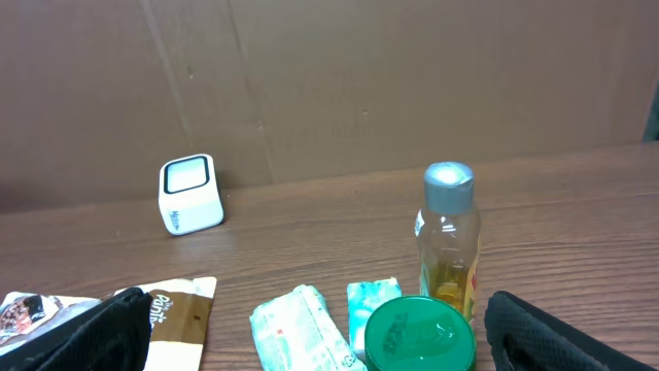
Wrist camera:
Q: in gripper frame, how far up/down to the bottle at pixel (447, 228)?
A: Down 0.045 m
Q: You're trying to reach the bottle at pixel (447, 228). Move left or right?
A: Right
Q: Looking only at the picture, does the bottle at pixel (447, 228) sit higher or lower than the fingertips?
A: Higher
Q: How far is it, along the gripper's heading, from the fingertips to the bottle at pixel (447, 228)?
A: About 0.114 m
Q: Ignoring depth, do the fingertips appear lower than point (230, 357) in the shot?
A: No
